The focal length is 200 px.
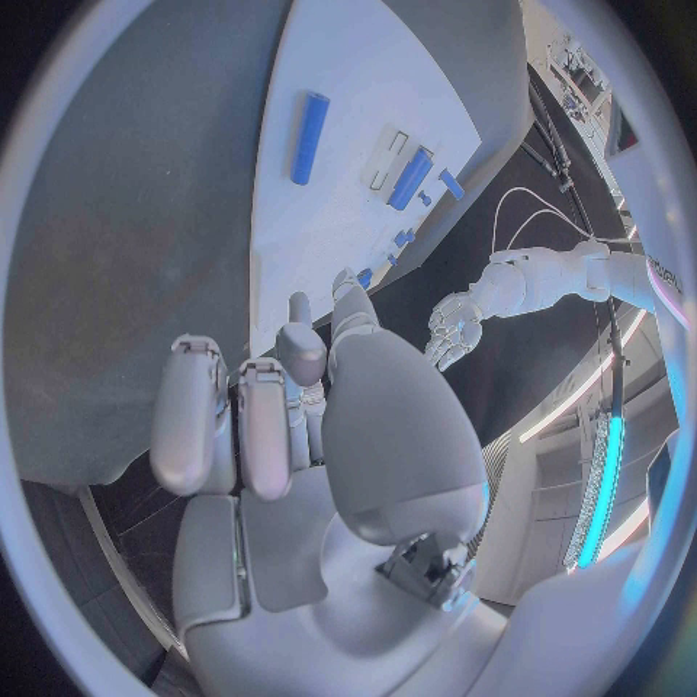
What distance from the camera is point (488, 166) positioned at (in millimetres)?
345

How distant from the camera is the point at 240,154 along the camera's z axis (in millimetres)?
86

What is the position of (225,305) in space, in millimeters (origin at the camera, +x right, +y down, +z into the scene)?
(-123, -35, 185)

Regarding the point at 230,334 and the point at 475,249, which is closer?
the point at 230,334

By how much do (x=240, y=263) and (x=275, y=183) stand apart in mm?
69

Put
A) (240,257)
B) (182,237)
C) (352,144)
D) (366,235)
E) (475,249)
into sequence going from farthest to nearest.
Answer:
(475,249)
(366,235)
(240,257)
(352,144)
(182,237)

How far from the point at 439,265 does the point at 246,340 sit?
81.7 cm

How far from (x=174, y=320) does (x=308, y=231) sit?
147 mm

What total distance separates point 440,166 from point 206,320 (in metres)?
0.355

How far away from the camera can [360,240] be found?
0.274 m

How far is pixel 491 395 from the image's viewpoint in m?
0.869

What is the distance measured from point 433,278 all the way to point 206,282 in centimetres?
88.7

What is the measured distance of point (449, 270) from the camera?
29.61 inches

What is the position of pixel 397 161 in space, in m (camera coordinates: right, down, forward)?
(0.055, -0.146, 0.155)

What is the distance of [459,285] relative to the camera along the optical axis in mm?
738

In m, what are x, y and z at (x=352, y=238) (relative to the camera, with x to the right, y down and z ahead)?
(0.015, -0.120, 0.255)

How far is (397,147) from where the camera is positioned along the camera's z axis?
14.0cm

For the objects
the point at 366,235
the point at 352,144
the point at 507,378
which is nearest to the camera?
the point at 352,144

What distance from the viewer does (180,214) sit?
85 millimetres

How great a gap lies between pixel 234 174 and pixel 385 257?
0.365 metres

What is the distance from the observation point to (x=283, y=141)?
0.310 feet

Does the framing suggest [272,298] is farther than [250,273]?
Yes

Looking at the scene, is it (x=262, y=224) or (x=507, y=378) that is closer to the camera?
(x=262, y=224)
